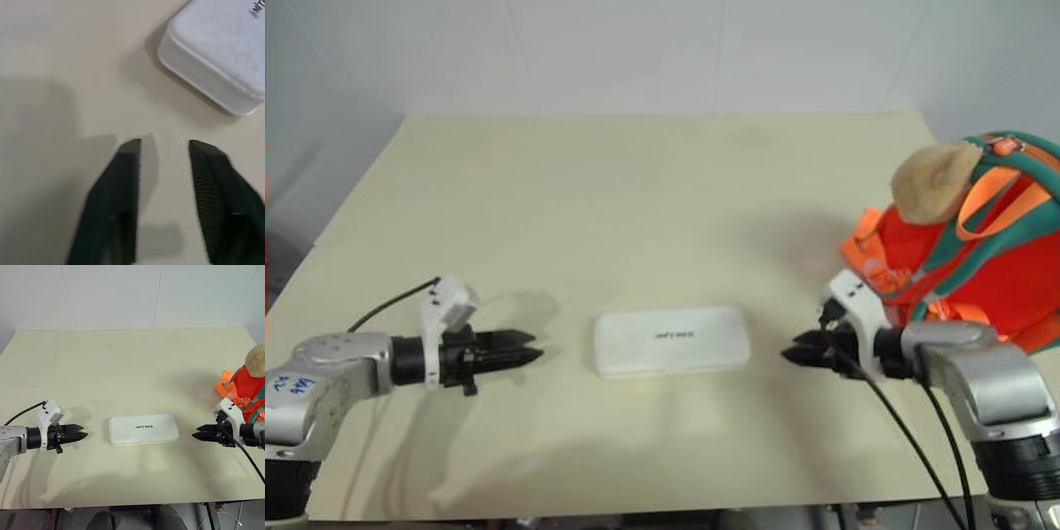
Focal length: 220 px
* **the box seen at x=238, y=50 depth (from camera) (m):** 0.121
* **point x=174, y=92 camera distance (m):** 0.145
* **point x=231, y=59–point x=174, y=92 distance (m):** 0.041
